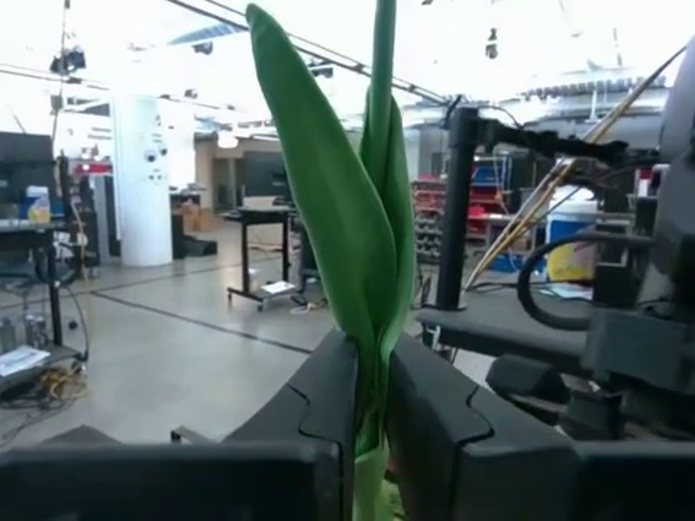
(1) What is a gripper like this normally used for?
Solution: It is used to grasp and hold objects.
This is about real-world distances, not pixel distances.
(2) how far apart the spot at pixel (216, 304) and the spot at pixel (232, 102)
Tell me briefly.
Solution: Straight line: 2.73 meters.
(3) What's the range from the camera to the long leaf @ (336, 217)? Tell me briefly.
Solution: It's 0.09 meters away.
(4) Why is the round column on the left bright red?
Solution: It's white, not red.
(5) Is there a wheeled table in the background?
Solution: Yes, a dark table on wheels stands in the background.
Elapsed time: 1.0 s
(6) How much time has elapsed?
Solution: The elapsed time is 1.0 s.
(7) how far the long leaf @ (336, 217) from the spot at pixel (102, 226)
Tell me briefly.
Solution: 6.34 meters
